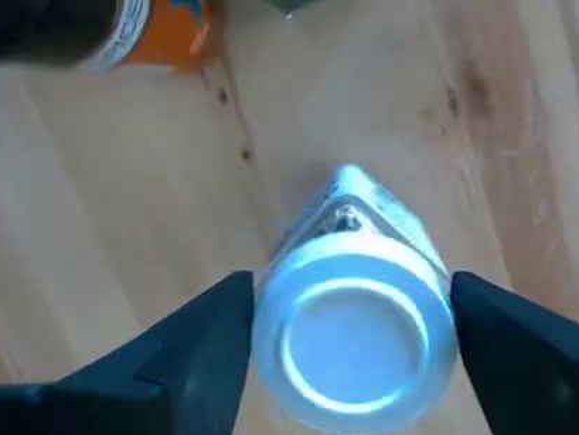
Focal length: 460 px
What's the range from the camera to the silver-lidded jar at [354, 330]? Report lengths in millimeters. Approximately 90 millimeters
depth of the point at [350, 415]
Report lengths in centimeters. Approximately 9.5 centimeters
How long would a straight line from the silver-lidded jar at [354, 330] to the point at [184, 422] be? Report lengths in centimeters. Approximately 3.8 centimeters
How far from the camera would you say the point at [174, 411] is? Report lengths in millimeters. Approximately 61 millimeters
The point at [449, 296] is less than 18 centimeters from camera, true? Yes
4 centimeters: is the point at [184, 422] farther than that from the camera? Yes
